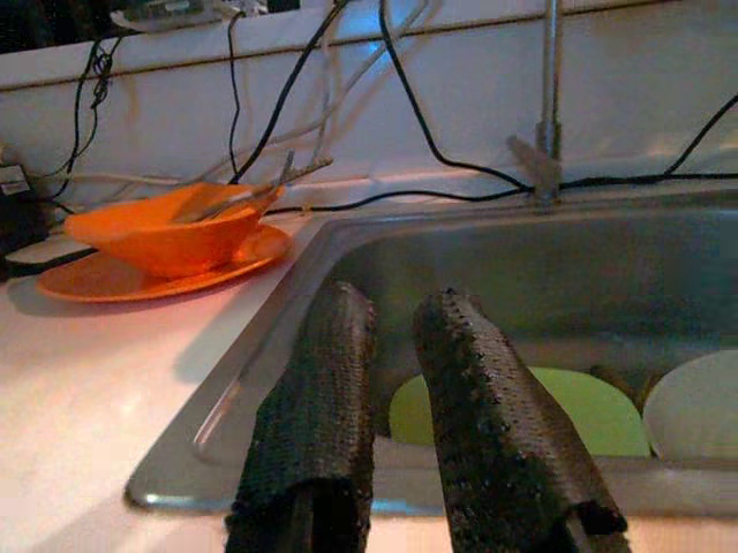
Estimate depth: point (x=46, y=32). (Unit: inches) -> 24.3 inches
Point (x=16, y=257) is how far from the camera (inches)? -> 22.2 inches
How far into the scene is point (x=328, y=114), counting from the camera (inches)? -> 22.0 inches
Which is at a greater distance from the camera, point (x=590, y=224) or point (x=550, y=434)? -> point (x=590, y=224)
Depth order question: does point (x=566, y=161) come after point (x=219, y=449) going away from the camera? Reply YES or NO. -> YES
